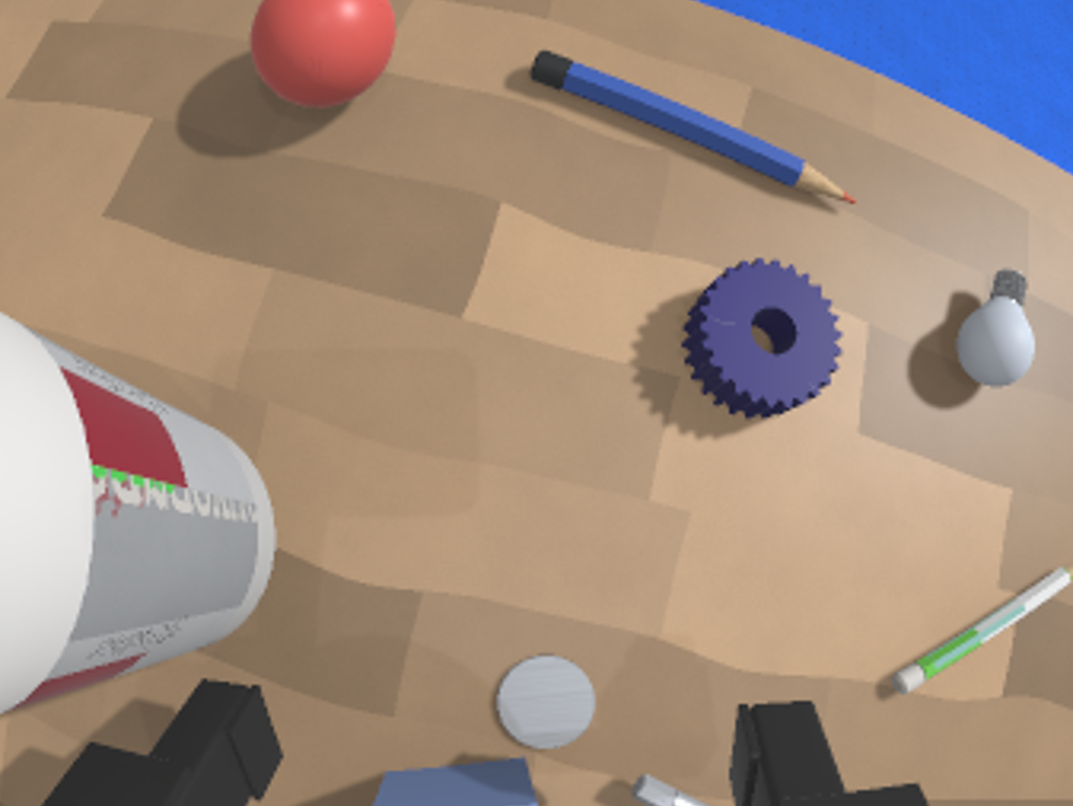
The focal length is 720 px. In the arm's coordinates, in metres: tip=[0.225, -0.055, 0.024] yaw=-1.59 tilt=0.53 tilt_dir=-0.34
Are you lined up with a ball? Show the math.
Ball: pixel (323, 36)
Where the gripper would land: (487, 696)
Gap right in the image ≈ -0.049 m
Gap up in the image ≈ 0.163 m
Image right, in the arm's axes = (cos(yaw), sin(yaw)) = (cos(-1.59), sin(-1.59)) = (-0.019, -1.000)
Image up, in the arm's axes = (-sin(yaw), cos(yaw)) = (1.000, -0.019)
Move = gap right · image right + gap up · image up = -0.049 · (-0.019, -1.000) + 0.163 · (1.000, -0.019) = (0.164, 0.046) m
Goal = tip + move = (0.225, -0.055) + (0.164, 0.046) = (0.389, -0.009) m
Length of the move = √(0.164² + 0.046²) = 0.170 m
Lined up (within 0.02 m)? 0.170 ≥ 0.02, so no
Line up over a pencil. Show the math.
Pencil: pixel (982, 632)
Where the gripper would land: (487, 696)
Gap right in the image ≈ 0.147 m
Gap up in the image ≈ 0.008 m
Image right, in the arm's axes = (cos(yaw), sin(yaw)) = (cos(-1.59), sin(-1.59)) = (-0.019, -1.000)
Image up, in the arm's axes = (-sin(yaw), cos(yaw)) = (1.000, -0.019)
Move = gap right · image right + gap up · image up = 0.147 · (-0.019, -1.000) + 0.008 · (1.000, -0.019) = (0.005, -0.147) m
Goal = tip + move = (0.225, -0.055) + (0.005, -0.147) = (0.230, -0.202) m
Length of the move = √(0.005² + (-0.147)²) = 0.147 m
Lined up already (within 0.02 m)? 0.147 ≥ 0.02, so no
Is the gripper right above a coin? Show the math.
Coin: pixel (546, 702)
Where the gripper would land: (487, 696)
Gap right in the image ≈ 0.015 m
Gap up in the image ≈ -0.002 m
Image right, in the arm's axes = (cos(yaw), sin(yaw)) = (cos(-1.59), sin(-1.59)) = (-0.019, -1.000)
Image up, in the arm's axes = (-sin(yaw), cos(yaw)) = (1.000, -0.019)
Move = gap right · image right + gap up · image up = 0.015 · (-0.019, -1.000) + (-0.002) · (1.000, -0.019) = (-0.002, -0.015) m
Goal = tip + move = (0.225, -0.055) + (-0.002, -0.015) = (0.223, -0.070) m
Length of the move = √((-0.002)² + (-0.015)²) = 0.015 m
Lined up (within 0.02 m)? 0.015 < 0.02, so yes
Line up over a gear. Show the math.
Gear: pixel (778, 320)
Where the gripper would land: (487, 696)
Gap right in the image ≈ 0.078 m
Gap up in the image ≈ 0.100 m
Image right, in the arm's axes = (cos(yaw), sin(yaw)) = (cos(-1.59), sin(-1.59)) = (-0.019, -1.000)
Image up, in the arm's axes = (-sin(yaw), cos(yaw)) = (1.000, -0.019)
Move = gap right · image right + gap up · image up = 0.078 · (-0.019, -1.000) + 0.100 · (1.000, -0.019) = (0.099, -0.080) m
Goal = tip + move = (0.225, -0.055) + (0.099, -0.080) = (0.324, -0.135) m
Length of the move = √(0.099² + (-0.080)²) = 0.127 m
Lined up already (within 0.02 m)? 0.127 ≥ 0.02, so no
